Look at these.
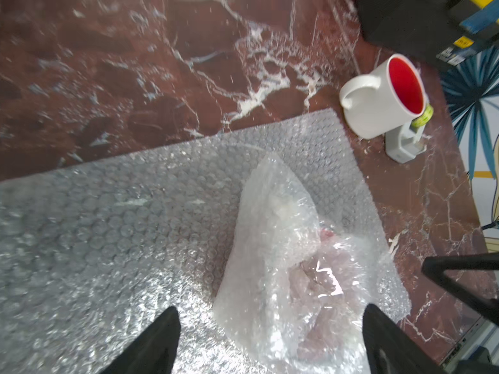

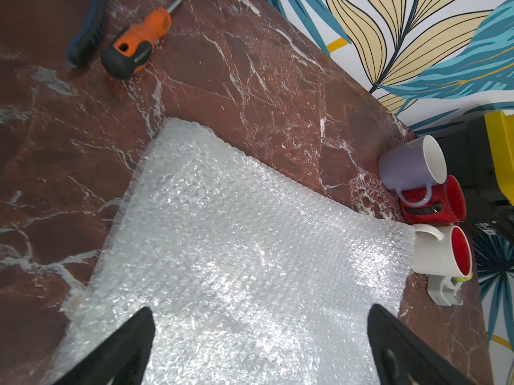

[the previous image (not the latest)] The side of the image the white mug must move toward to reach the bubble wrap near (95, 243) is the left.
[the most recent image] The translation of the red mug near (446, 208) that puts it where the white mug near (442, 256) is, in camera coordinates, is 1.5 cm to the left, 7.9 cm down and 0.9 cm back.
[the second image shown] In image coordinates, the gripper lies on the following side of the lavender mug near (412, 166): left.
